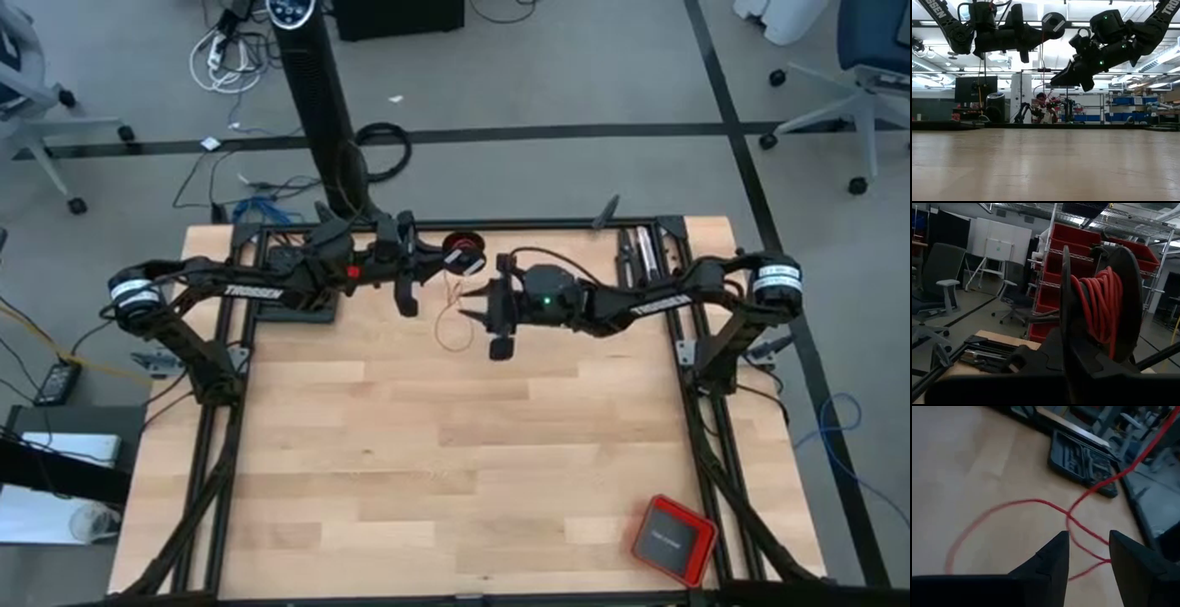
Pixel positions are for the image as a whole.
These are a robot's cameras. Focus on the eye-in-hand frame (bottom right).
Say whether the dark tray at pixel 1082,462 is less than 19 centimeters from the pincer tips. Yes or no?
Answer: No
